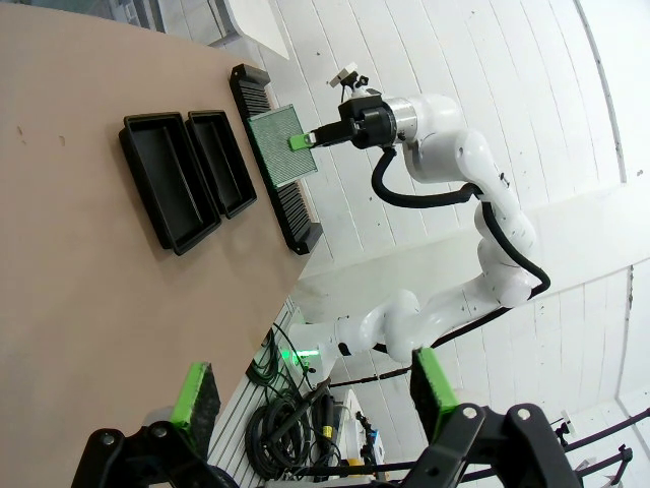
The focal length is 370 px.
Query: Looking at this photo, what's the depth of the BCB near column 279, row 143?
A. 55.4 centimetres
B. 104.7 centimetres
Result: A.
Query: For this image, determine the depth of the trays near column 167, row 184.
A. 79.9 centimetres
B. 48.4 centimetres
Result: B.
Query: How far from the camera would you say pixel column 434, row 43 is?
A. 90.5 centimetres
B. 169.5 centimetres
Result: B.
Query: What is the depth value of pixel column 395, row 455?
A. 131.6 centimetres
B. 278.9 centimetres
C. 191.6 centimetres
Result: B.
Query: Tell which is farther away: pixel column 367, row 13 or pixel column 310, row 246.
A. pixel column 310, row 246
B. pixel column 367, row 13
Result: B.
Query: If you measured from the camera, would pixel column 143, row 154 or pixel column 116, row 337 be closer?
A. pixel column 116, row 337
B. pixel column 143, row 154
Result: A.
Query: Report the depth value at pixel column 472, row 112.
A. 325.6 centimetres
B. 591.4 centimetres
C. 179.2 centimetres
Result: C.
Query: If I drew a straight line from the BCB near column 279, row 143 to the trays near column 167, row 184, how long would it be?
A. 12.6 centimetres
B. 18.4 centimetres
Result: B.
